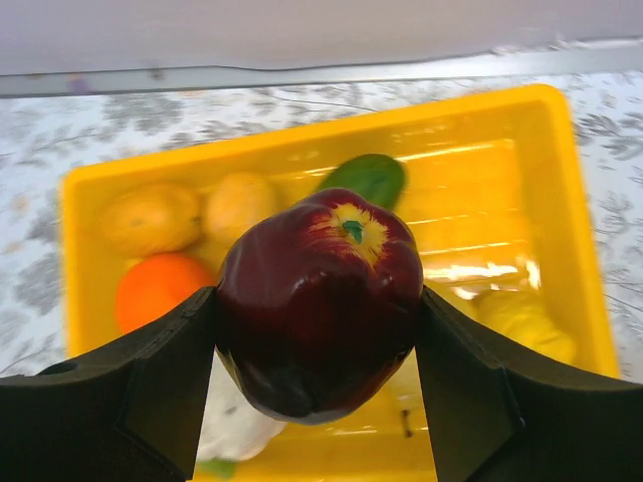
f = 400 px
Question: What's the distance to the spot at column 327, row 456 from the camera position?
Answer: 276 mm, roughly.

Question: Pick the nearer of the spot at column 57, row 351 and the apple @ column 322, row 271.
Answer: Pretty sure it's the apple @ column 322, row 271.

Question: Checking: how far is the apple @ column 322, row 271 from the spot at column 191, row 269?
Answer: approx 212 mm

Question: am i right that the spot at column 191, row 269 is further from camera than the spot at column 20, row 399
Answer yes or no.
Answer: Yes.

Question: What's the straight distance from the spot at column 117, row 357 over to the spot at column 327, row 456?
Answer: Around 235 mm.

